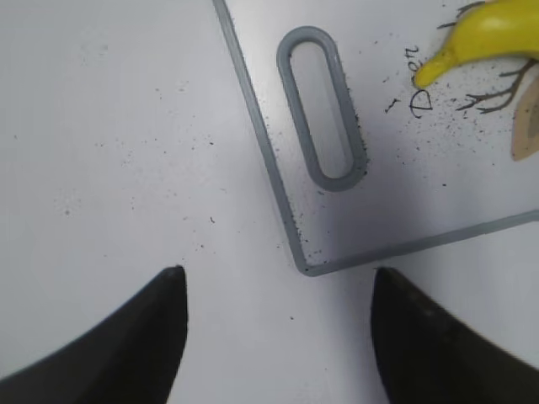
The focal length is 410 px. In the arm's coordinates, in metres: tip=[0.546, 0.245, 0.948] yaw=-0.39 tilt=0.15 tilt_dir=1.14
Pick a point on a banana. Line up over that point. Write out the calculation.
Banana: pixel (502, 27)
Spot straight below the gripper: (274, 183)
Gap right in the picture ≈ 0.127 m
Gap up in the picture ≈ 0.100 m
Picture right, in the arm's axes = (cos(yaw), sin(yaw)) = (cos(-0.39), sin(-0.39)) = (0.925, -0.380)
Picture up, in the arm's axes = (-sin(yaw), cos(yaw)) = (0.380, 0.925)
Move = gap right × picture right + gap up × picture up = 0.127 × (0.925, -0.380) + 0.100 × (0.380, 0.925) = (0.155, 0.044) m
New position = tip + move = (0.546, 0.245) + (0.155, 0.044) = (0.701, 0.289) m
Distance to move = √(0.155² + 0.044²) = 0.161 m
Already lined up (within 0.02 m)? 0.161 ≥ 0.02, so no
